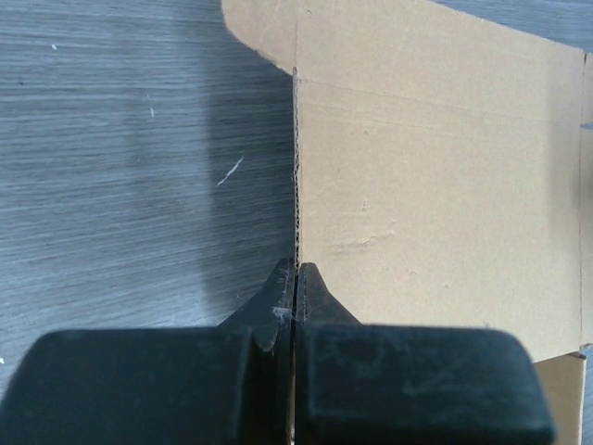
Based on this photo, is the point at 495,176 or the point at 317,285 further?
the point at 495,176

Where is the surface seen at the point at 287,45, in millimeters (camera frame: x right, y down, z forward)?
(-6, -106, 214)

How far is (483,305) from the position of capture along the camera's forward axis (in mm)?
261

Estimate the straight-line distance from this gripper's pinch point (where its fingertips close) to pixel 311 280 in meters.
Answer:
0.032

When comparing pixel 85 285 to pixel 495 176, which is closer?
pixel 85 285

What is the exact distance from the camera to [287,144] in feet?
0.792

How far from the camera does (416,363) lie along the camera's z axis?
33mm

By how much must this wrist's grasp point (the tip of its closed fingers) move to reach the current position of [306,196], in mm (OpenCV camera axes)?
(7, -32, 51)

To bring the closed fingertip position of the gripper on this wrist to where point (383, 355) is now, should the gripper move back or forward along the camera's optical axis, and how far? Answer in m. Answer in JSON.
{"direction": "back", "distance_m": 0.116}

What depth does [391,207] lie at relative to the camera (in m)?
0.230

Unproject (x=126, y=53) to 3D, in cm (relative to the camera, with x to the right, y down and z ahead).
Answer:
(-9.5, -9.5, 19.9)

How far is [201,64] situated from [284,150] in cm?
7.2

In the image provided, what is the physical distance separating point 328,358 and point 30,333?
0.724 feet

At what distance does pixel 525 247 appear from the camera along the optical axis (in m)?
0.276

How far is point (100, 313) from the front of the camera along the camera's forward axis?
0.206 metres

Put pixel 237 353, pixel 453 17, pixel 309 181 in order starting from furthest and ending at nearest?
pixel 453 17, pixel 309 181, pixel 237 353

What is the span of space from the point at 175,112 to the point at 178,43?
40mm

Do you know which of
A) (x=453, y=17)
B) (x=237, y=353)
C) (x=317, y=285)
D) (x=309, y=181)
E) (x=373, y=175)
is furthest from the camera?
(x=453, y=17)

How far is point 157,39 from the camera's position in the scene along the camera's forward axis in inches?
8.06

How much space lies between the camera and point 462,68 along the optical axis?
0.820 feet

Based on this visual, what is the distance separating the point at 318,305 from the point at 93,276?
0.161 metres

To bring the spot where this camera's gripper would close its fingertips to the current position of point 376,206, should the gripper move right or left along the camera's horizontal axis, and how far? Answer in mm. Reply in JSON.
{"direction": "right", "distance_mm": 52}

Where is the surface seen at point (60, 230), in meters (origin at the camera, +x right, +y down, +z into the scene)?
(-0.128, 0.003, 0.195)

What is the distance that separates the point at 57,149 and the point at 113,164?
27 mm

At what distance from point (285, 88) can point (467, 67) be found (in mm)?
129

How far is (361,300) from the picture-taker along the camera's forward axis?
0.220m

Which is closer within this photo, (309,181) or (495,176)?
(309,181)
